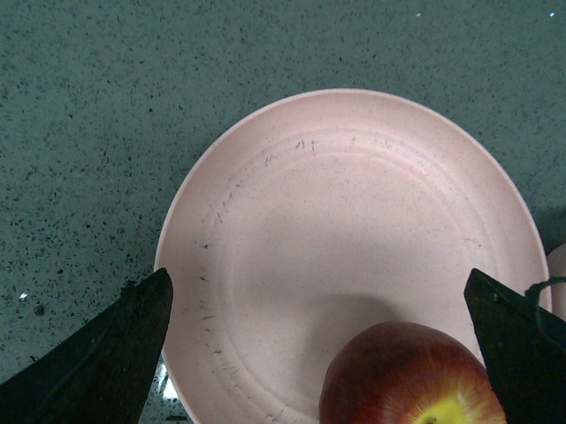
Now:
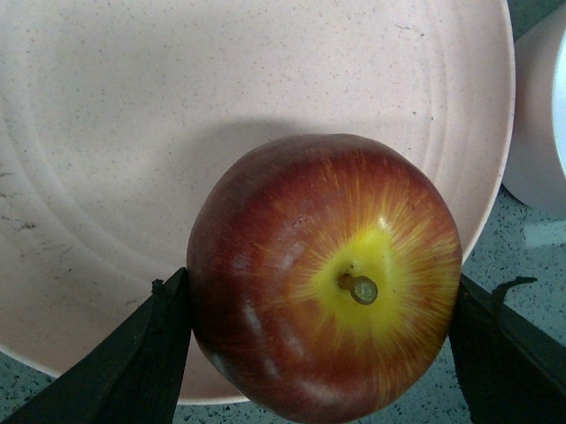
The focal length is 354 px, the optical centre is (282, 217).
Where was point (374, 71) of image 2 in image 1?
[445, 268]
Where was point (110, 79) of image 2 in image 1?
[279, 263]
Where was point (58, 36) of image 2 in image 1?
[255, 237]
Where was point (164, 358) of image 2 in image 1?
on the gripper
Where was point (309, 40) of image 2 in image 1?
[402, 246]
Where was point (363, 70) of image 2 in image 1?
[437, 267]
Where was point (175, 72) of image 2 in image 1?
[317, 262]
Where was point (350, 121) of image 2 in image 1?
[427, 302]
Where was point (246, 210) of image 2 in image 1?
[380, 378]
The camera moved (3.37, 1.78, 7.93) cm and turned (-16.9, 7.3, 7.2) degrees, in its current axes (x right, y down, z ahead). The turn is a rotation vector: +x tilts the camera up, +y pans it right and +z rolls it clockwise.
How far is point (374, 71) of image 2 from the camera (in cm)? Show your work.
Match in image 1: (445, 268)
Lens distortion: small
Corrected for the turn = (445, 268) rotated by (16.9, -7.3, -7.2) degrees = (393, 146)
Shift in y = 146 - 71 = 75 px
Pixels from centre = 146 - 217 = -71 px
Depth = (focal length · move down - pixels from centre · move ahead) / shift = (354 · 1.78 - (-71) · 7.93) / 75 = (630.12 - (-563.03)) / 75 = 1193.15 / 75 = 15.9 cm
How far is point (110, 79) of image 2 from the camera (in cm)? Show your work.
Match in image 1: (279, 263)
Lens distortion: small
Corrected for the turn = (279, 263) rotated by (16.9, -7.3, -7.2) degrees = (232, 161)
Shift in x = 232 - 110 = 122 px
Pixels from centre = 232 - 282 = -50 px
Depth = (focal length · move right - pixels from centre · move ahead) / shift = (354 · 3.37 - (-50) · 7.93) / 122 = (1192.98 - (-396.5)) / 122 = 1589.48 / 122 = 13.0 cm
